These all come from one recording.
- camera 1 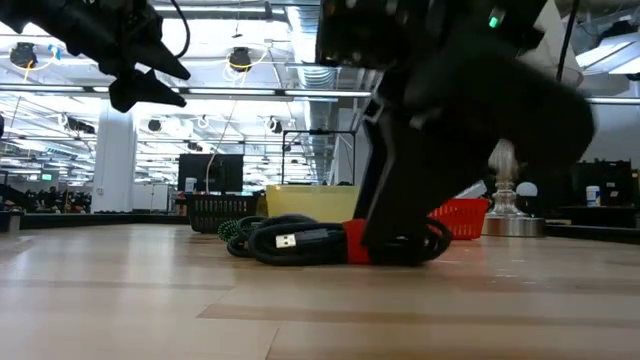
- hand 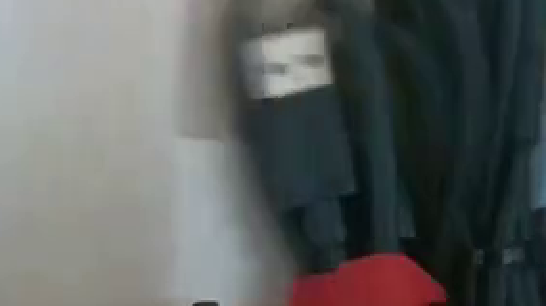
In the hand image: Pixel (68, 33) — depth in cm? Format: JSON {"answer_cm": 12.2}
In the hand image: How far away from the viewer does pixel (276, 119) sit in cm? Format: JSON {"answer_cm": 11.1}
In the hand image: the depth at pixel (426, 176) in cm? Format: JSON {"answer_cm": 11.4}
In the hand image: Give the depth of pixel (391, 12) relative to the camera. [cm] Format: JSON {"answer_cm": 12.3}
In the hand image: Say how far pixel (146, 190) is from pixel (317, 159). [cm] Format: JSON {"answer_cm": 3.5}
